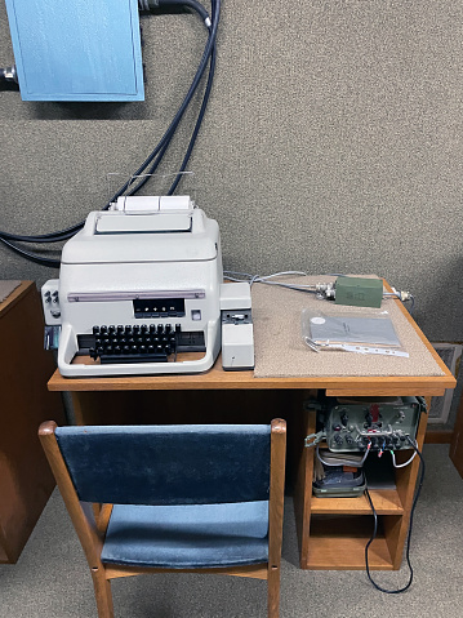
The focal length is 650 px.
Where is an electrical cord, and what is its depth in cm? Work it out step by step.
Pixel: (409, 533)
Edges: (382, 591), (414, 444)
Size in pixels = sqrt((414 - 382)^2 + (591 - 444)^2) = 150 px
Real size: about 46.9 cm
Distance from the camera = focal length * real size / size in pixels = 650 * 46.9 / 150 = 203.2 cm
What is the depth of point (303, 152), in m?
2.202
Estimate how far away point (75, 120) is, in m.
2.175
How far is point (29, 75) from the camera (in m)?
2.009
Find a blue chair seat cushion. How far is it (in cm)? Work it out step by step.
Pixel: (187, 536)
Edges: (106, 538), (267, 533)
Size in pixels = sqrt((267 - 106)^2 + (538 - 533)^2) = 161 px
Real size: about 40.3 cm
Distance from the camera = focal length * real size / size in pixels = 650 * 40.3 / 161 = 162.7 cm
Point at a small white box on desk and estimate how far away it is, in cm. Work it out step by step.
Pixel: (236, 327)
Edges: (235, 283), (237, 369)
Size in pixels = sqrt((237 - 235)^2 + (369 - 283)^2) = 86 px
Real size: about 23.8 cm
Distance from the camera = focal length * real size / size in pixels = 650 * 23.8 / 86 = 179.9 cm
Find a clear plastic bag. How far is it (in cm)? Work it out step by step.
Pixel: (351, 332)
Edges: (301, 325), (399, 339)
Size in pixels = sqrt((399 - 301)^2 + (339 - 325)^2) = 99 px
Real size: about 28.8 cm
Distance from the camera = focal length * real size / size in pixels = 650 * 28.8 / 99 = 189.1 cm
